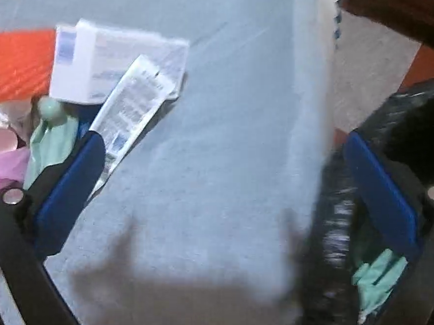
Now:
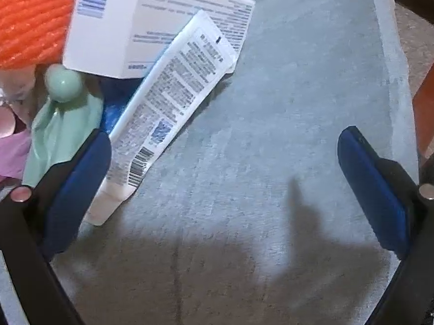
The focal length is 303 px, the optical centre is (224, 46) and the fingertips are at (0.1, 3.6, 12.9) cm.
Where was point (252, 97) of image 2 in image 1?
[191, 114]
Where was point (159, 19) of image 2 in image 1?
[110, 63]
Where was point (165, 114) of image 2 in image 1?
[122, 129]
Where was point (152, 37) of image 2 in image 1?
[106, 75]
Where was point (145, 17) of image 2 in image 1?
[100, 63]
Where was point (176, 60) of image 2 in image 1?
[126, 89]
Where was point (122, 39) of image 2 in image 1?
[85, 78]
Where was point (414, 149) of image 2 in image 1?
[314, 151]
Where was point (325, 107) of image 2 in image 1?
[246, 119]
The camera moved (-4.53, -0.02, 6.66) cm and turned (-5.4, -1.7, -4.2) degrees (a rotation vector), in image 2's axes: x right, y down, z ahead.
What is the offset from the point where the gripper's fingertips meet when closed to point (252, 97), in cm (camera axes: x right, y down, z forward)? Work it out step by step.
Match in image 1: (191, 114)
Lens distortion: small
Corrected for the turn = (191, 114) rotated by (5.4, 1.7, 4.2) degrees = (197, 82)
Shift in x = 197 − 252 = -55 px
Pixels from centre = 197 − 224 = -27 px
Depth = (focal length × move right − pixels from centre × move ahead) / shift = (303 × (-4.53) − (-27) × 6.66) / (-55) = (-1372.59 − (-179.82)) / (-55) = -1192.77 / (-55) = 21.7 cm
Right of the camera = (x − centre x) × depth / focal length = (252 − 224) × 21.7 / 303 = 2.0 cm
Down from the camera = (y − centre y) × depth / focal length = (97 − 46) × 21.7 / 303 = 3.7 cm
From the fingertips = (right, down, depth) − fingertips = (2.0, 3.7, 21.7) − (0.1, 3.6, 12.9) = (1.9, 0.1, 8.8) cm
Is that point where the fingertips would close? no
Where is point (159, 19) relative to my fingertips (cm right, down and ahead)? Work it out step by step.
Match in image 1: (110, 63)
Lens distortion: too large to triangulate
Depth by eye ≈ 15.0 cm
Right of the camera = (x − centre x) × depth / focal length = (159 − 224) × 15.0 / 303 = -3.2 cm
Down from the camera = (y − centre y) × depth / focal length = (19 − 46) × 15.0 / 303 = -1.3 cm
From the fingertips = (right, down, depth) − fingertips = (-3.2, -1.3, 15.0) − (0.1, 3.6, 12.9) = (-3.3, -4.9, 2.1) cm
Is that point where the fingertips would close? no
